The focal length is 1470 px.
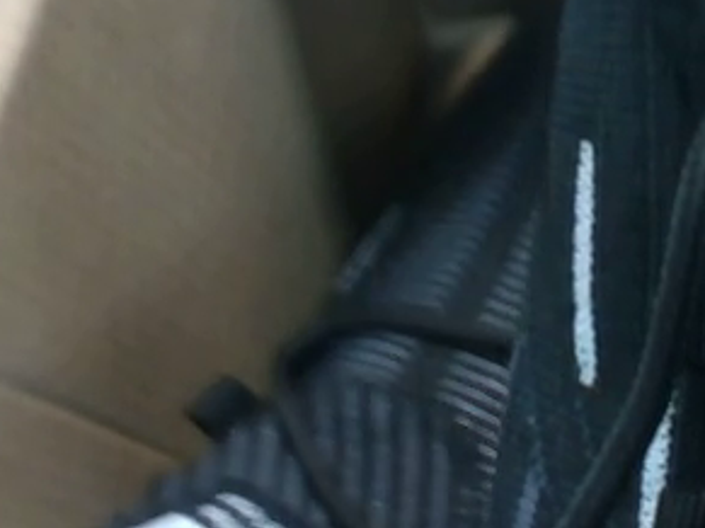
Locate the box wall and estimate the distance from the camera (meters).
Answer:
(25,209), 0.236 meters

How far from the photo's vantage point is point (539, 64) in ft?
0.961

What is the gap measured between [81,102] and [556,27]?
4.03 inches

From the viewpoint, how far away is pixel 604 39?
0.457ft

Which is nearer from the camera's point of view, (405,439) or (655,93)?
(655,93)

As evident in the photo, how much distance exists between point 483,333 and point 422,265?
24mm

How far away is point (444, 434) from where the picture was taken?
24.1cm

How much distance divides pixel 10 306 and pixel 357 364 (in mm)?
59

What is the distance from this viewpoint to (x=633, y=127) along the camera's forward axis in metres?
0.136

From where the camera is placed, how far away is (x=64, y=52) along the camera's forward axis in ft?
0.794

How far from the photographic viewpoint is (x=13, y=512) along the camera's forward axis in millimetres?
235

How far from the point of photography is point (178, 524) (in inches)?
8.65

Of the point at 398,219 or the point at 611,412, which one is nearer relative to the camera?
the point at 611,412

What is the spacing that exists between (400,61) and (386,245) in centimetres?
6.7

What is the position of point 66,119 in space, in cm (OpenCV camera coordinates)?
(-4.5, -2.3, 24.3)

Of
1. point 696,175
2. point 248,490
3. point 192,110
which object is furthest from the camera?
point 192,110

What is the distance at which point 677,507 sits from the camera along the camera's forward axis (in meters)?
0.126

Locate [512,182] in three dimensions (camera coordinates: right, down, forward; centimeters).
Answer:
(2.9, -1.5, 27.1)
